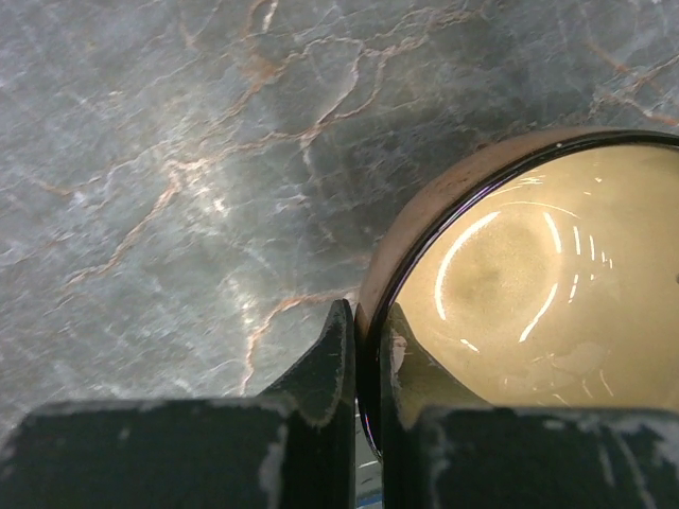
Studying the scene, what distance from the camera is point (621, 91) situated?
0.171 metres

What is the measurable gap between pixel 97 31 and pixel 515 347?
0.186 meters

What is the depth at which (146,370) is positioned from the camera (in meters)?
0.194

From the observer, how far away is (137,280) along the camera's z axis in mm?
180

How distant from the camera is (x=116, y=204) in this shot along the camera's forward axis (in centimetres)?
17.0

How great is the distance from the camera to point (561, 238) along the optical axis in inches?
6.59

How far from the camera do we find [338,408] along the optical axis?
0.224 ft

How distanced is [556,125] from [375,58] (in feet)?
0.250

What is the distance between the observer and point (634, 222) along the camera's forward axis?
0.481 feet

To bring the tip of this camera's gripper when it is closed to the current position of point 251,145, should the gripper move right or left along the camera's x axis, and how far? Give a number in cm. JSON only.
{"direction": "left", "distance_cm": 4.1}

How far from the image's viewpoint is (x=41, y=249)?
174 mm

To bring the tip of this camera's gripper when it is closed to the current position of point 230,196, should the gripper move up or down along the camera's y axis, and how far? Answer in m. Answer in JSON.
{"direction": "up", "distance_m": 0.040}

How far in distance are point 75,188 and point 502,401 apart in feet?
0.575

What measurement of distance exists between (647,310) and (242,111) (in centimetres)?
16.1

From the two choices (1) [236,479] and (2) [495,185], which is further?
(2) [495,185]

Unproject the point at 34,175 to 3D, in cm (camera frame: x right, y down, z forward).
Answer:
(-10.4, -2.7, 16.5)

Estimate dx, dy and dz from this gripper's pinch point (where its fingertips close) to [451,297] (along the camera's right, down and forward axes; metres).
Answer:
(0.034, -0.002, 0.028)

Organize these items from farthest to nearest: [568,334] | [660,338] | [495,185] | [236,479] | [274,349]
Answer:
[274,349] → [568,334] → [660,338] → [495,185] → [236,479]

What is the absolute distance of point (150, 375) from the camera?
19.5cm

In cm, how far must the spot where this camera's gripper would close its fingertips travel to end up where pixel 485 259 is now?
5.5

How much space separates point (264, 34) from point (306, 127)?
0.108 feet

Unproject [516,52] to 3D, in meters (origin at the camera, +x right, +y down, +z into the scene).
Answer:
(0.065, -0.075, 0.164)

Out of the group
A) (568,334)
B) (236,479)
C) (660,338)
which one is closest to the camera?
(236,479)

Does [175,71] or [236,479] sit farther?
[175,71]

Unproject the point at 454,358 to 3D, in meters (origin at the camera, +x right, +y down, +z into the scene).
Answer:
(0.046, 0.041, 0.178)

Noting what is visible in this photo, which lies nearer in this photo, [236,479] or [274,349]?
[236,479]

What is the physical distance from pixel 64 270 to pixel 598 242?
0.647 feet
